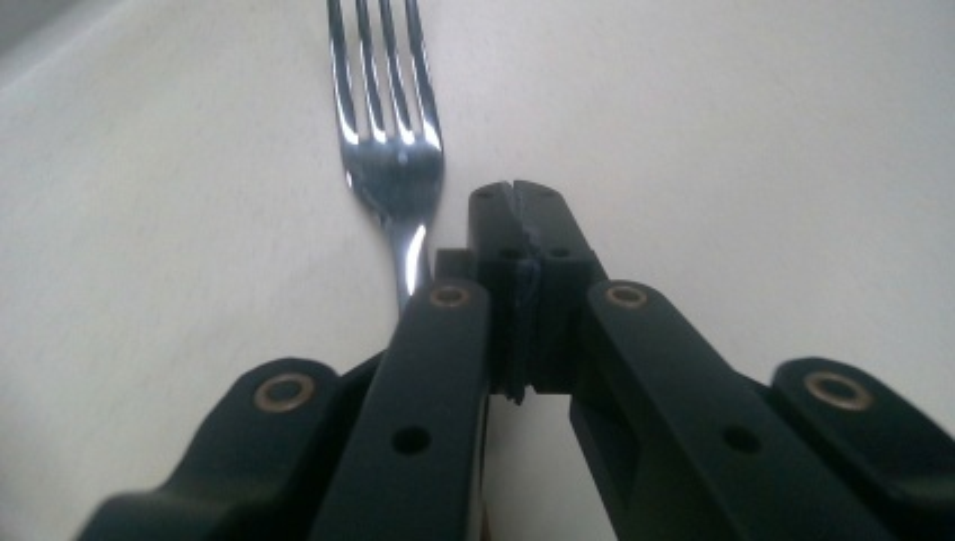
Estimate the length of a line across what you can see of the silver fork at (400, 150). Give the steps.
Physical size ≈ 2.3 cm
Edges: (343, 156), (440, 146)
Apparent size = √((440 - 343)² + (156 - 146)²) = 98 px
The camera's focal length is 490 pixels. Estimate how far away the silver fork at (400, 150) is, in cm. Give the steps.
Distance = focal length × physical size / apparent size = 490 × 2.3 / 98 = 11.5 cm
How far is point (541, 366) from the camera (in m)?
0.089
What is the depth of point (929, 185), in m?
0.144
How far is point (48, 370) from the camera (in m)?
0.100
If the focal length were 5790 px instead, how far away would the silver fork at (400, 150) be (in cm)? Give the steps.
Distance = focal length × physical size / apparent size = 5790 × 2.3 / 98 = 135.9 cm
